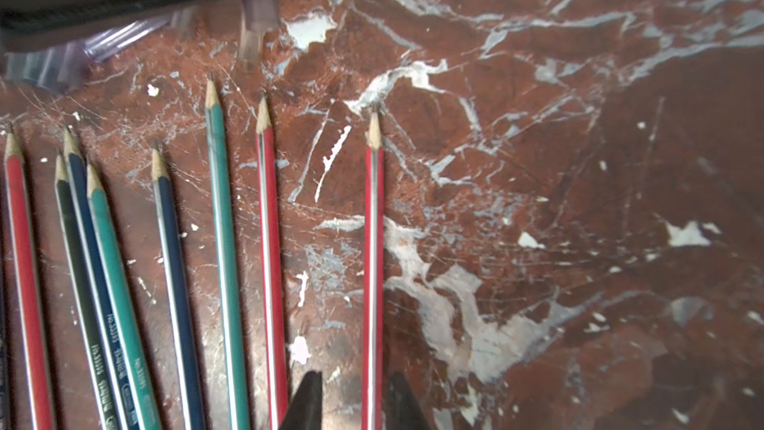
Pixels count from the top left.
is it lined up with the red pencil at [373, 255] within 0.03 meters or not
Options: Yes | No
Yes
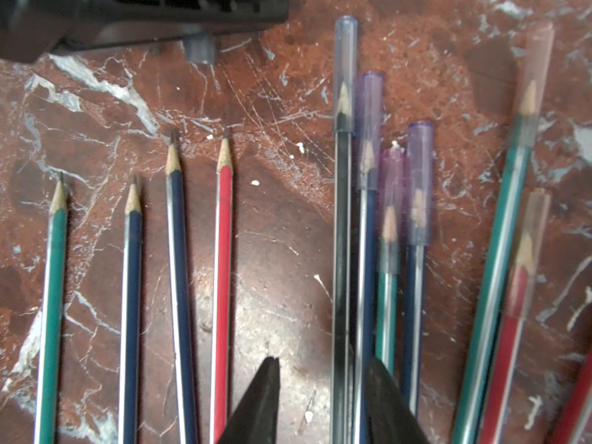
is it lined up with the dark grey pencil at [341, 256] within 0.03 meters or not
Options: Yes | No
Yes
